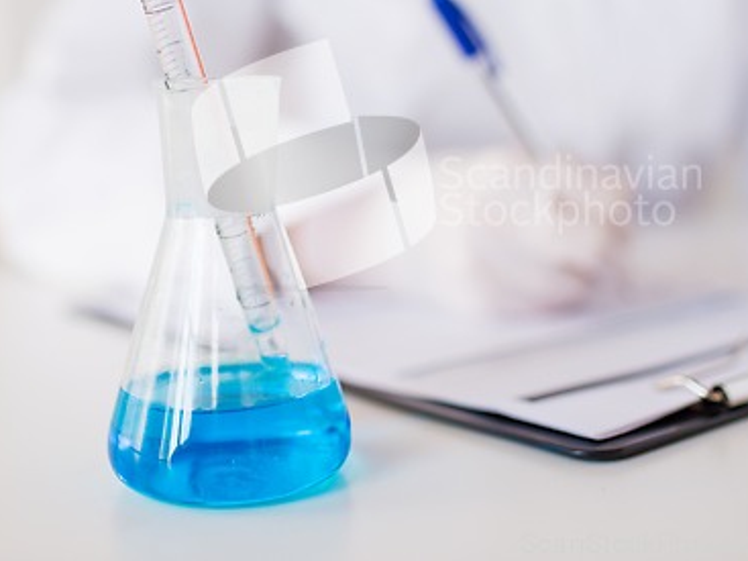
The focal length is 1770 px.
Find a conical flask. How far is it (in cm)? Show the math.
Pixel: (223, 351)
Opposite edges: (190, 86), (239, 502)
Size in the image = √((239 − 190)² + (502 − 86)²) = 419 px
Real size ≈ 13.9 cm
Depth = focal length × real size / size in the image = 1770 × 13.9 / 419 = 58.7 cm
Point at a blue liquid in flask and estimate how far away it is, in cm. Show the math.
Pixel: (231, 435)
Opposite edges: (109, 445), (347, 423)
Size in the image = √((347 − 109)² + (445 − 423)²) = 239 px
Real size ≈ 7.9 cm
Depth = focal length × real size / size in the image = 1770 × 7.9 / 239 = 58.5 cm
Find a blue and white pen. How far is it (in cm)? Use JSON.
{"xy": [488, 68], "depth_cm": 86.9}
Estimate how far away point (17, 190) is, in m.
0.928
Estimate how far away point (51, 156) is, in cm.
89.5
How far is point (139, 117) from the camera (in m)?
0.858
